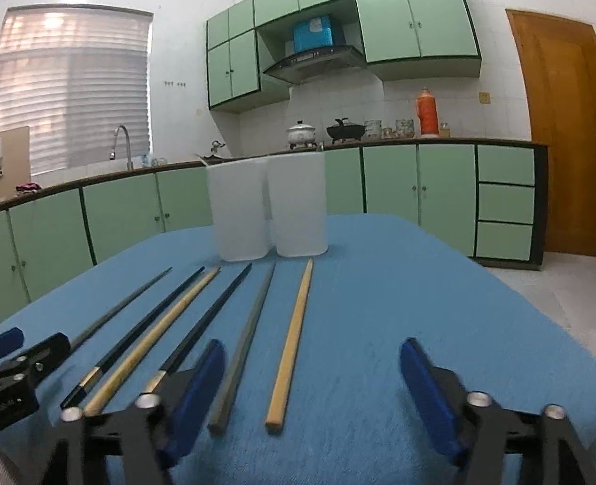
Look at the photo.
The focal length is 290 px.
Q1. Using depth, how far is the spot at column 498, row 239 from the spot at column 353, row 257? (Unit: meters) A rough figure will do.
A1. It comes to 1.6 m.

Q2. i need the depth for the spot at column 313, row 105
(Unit: meters) A rough figure will do.
A2. The camera is 2.4 m from the spot at column 313, row 105.

Q3. Depth estimate for the spot at column 185, row 206, please. (Unit: meters) A rough figure will do.
A3. Its depth is about 1.8 m.

Q4. Estimate the camera's range to the spot at column 494, row 194. (Unit: meters) A rough figure will do.
A4. Close to 1.4 m.

Q5. How far into the scene is the spot at column 353, row 257, counting from the camera? (Unit: meters) A rough figure will do.
A5. It's 0.3 m away.

Q6. Please identify which of the spot at column 455, row 363 and the spot at column 498, row 239 is nearest the camera.
A6. Pretty sure it's the spot at column 455, row 363.

Q7. Estimate depth: the spot at column 490, row 144. (Unit: meters) A rough figure will do.
A7. Looks like 1.3 m.

